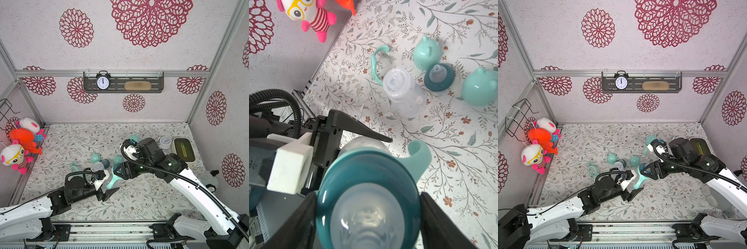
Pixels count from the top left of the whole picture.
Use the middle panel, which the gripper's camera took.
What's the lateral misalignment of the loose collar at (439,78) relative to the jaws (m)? 0.166 m to the right
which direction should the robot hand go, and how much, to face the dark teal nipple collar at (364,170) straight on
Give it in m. 0.003 m to the left, then 0.029 m up
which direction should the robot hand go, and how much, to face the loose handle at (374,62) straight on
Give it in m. 0.013 m to the right, then 0.052 m up
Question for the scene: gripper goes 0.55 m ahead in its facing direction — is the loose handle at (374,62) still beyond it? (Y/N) N
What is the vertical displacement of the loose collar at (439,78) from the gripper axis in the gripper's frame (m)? 0.027 m up
